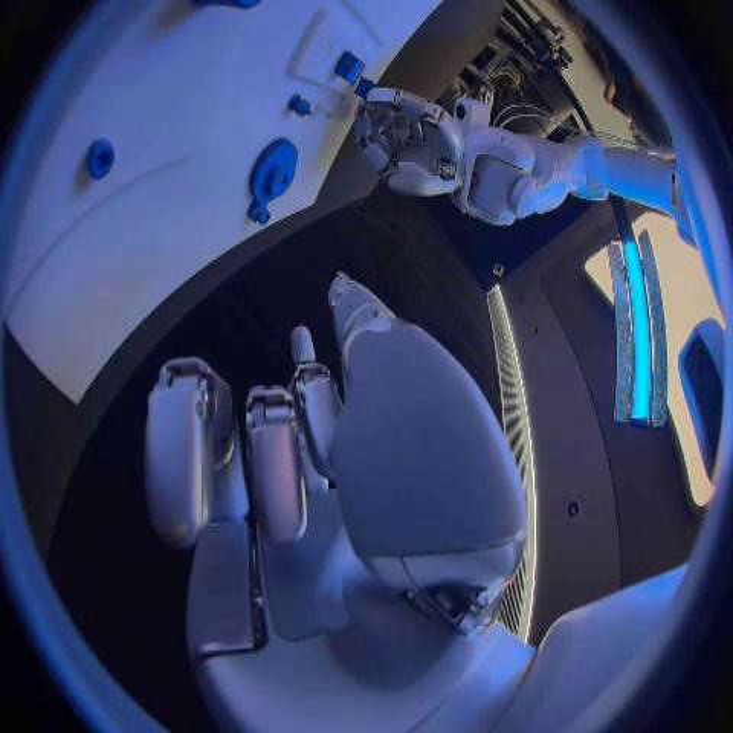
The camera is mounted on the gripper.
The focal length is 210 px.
nearer to lens (the point at [542, 344] / the point at [264, 200]) = The point at [264, 200]
the point at [500, 281] observed depth = 240 centimeters
the point at [507, 242] camera distance = 203 centimeters
the point at [498, 293] z-depth = 235 centimeters
the point at [515, 339] depth estimate = 186 centimeters
